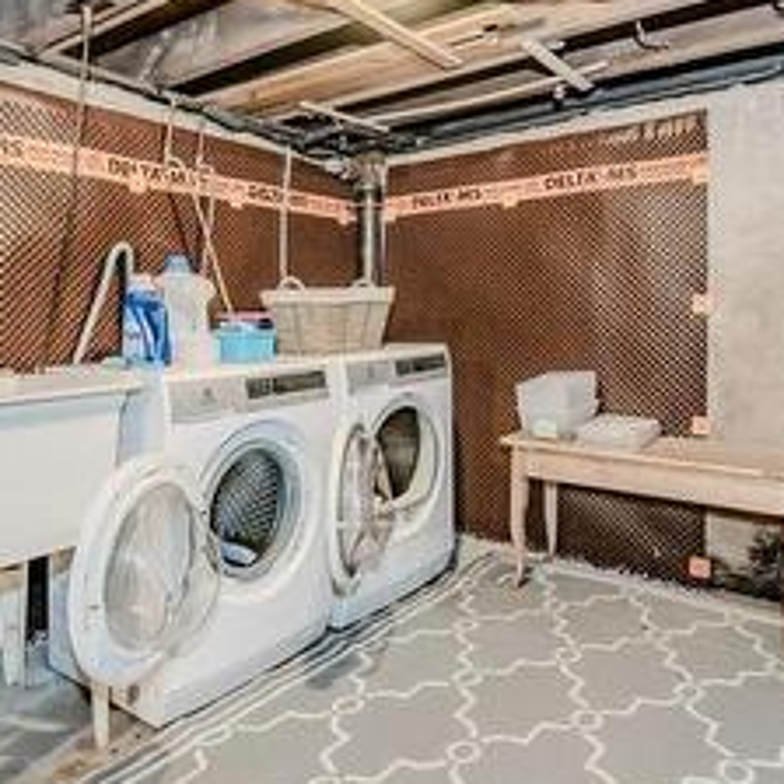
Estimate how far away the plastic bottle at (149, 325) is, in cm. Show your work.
Edges: (146, 275), (146, 365)
Actual span ≈ 35.9 cm
Span in the image = 365 - 275 = 90 px
Focal length ≈ 770 px
Distance from the camera = focal length · actual span / span in the image = 770 · 35.9 / 90 = 307.1 cm
